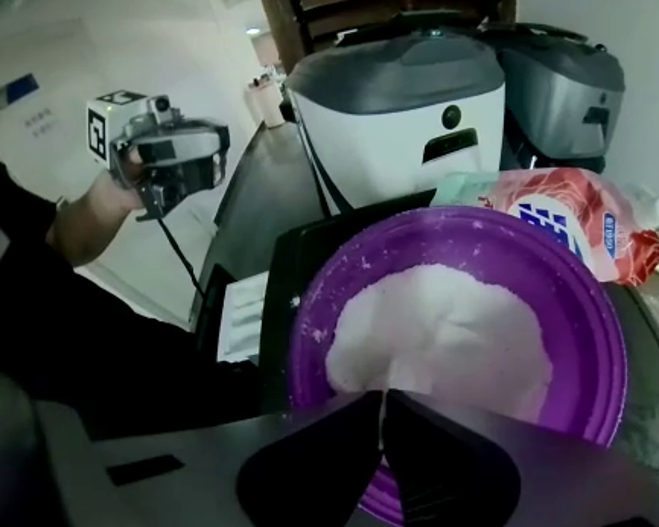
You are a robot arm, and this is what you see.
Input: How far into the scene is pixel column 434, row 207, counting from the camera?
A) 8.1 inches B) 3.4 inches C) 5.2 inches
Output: C
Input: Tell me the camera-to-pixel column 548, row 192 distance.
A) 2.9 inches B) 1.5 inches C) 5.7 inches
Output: C
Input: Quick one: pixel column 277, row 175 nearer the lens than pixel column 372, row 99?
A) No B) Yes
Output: A
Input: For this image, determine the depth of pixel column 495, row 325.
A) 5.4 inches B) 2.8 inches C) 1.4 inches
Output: A
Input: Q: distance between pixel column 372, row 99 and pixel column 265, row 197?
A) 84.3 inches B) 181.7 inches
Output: A
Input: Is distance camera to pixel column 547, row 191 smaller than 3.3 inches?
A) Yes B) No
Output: B
